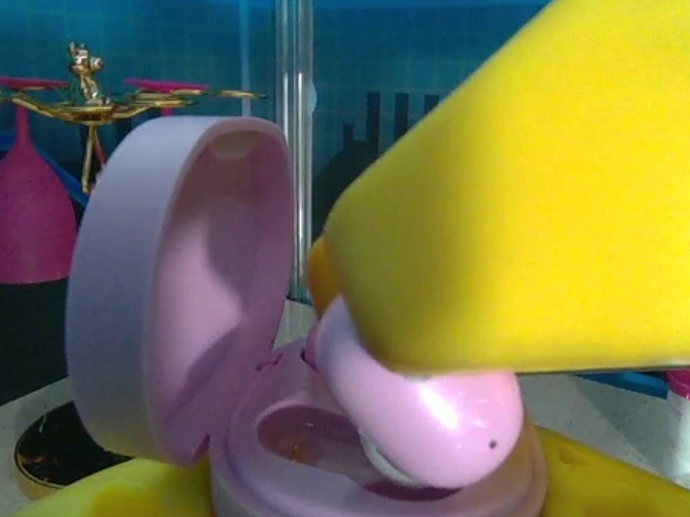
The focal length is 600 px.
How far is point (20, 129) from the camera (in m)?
0.499
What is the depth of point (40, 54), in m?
0.564
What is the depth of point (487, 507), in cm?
5.8
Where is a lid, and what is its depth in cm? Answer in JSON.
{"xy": [179, 286], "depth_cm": 7.4}
